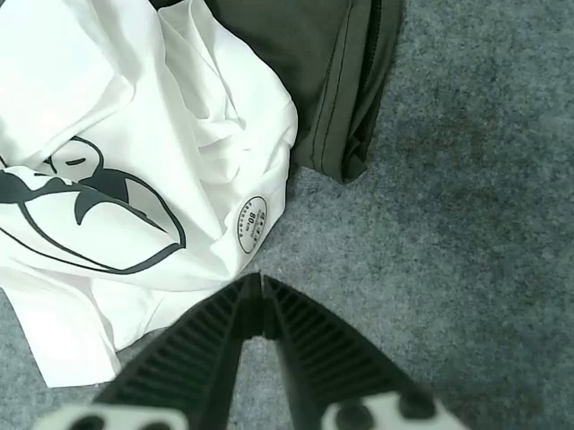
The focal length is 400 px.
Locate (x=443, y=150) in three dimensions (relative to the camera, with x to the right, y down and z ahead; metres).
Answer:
(0.099, -0.041, 0.254)

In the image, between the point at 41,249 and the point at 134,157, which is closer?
the point at 41,249

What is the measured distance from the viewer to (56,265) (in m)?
0.204

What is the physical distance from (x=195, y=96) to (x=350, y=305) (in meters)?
0.159

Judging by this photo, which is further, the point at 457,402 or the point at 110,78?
the point at 457,402

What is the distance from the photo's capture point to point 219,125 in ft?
0.769

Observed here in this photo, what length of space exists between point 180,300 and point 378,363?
0.580ft

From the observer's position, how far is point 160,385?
85 millimetres

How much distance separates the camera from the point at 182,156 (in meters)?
0.217

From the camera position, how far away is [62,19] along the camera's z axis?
192 mm

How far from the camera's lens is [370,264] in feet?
0.850

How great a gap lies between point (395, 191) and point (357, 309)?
80 mm

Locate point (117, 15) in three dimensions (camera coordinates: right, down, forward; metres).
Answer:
(-0.084, -0.101, 0.205)

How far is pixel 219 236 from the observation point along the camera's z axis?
22.1 centimetres

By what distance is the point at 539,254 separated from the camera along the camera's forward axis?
250 millimetres

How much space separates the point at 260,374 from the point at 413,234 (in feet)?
0.443

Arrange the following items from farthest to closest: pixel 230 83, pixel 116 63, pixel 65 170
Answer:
1. pixel 230 83
2. pixel 65 170
3. pixel 116 63
